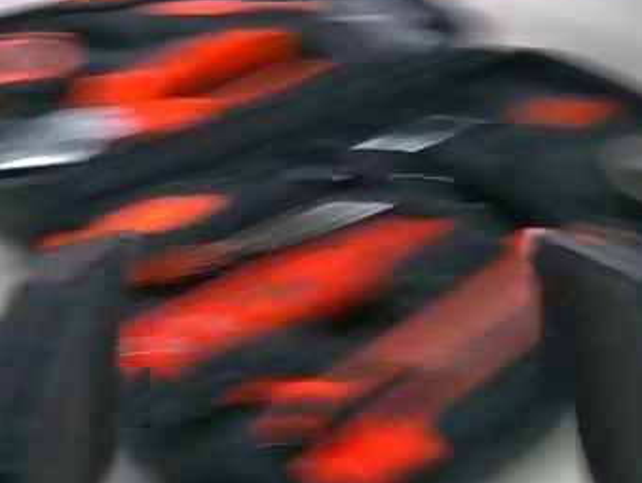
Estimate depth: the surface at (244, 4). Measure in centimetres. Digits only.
33.7
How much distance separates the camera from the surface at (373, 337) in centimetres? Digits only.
20.0
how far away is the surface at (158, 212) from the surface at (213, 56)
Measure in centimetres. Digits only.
8.9
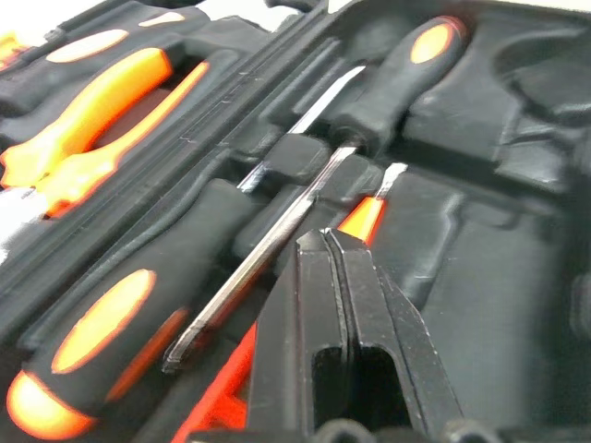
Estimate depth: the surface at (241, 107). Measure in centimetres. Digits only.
13.4
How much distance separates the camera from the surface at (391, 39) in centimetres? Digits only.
16.8
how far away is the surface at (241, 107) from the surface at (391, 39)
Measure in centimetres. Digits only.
8.4
